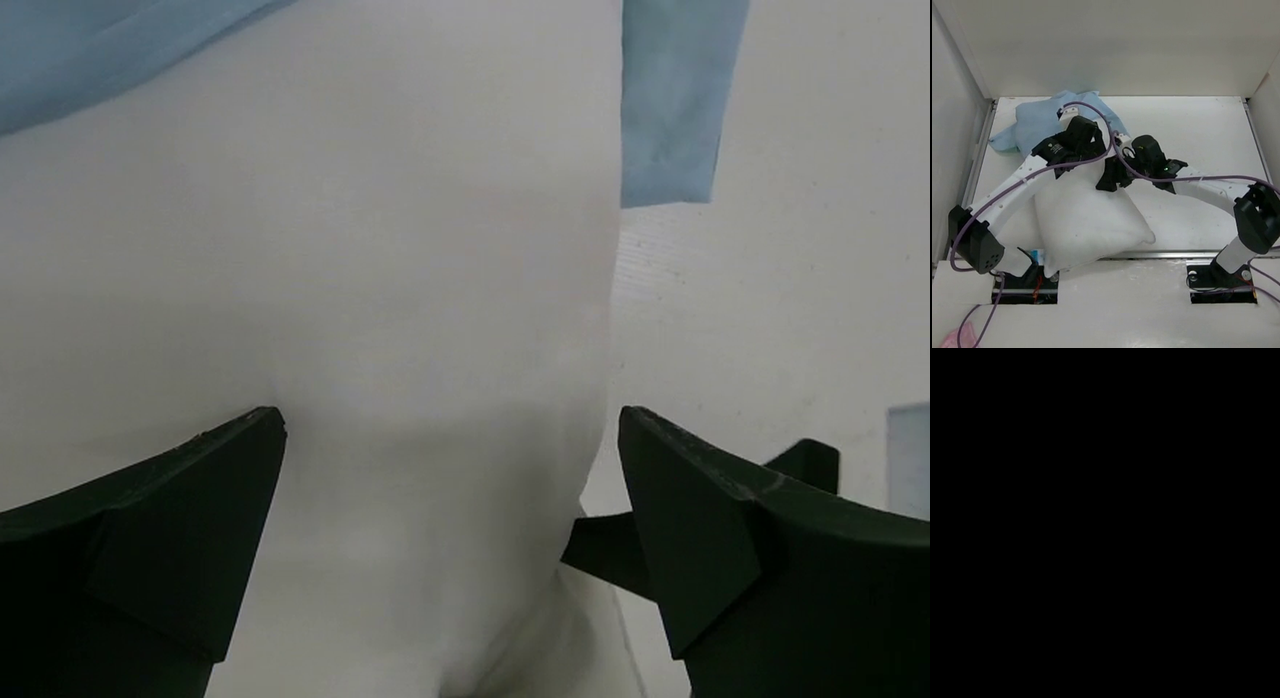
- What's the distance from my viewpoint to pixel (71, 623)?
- Approx. 7.3 cm.
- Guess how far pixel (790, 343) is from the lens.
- Approx. 40.2 cm.
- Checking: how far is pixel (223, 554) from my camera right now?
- Approx. 11.7 cm.
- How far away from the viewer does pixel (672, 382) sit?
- Approx. 38.3 cm.
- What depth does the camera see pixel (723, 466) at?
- Approx. 9.9 cm.
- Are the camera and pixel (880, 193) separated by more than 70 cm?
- No.
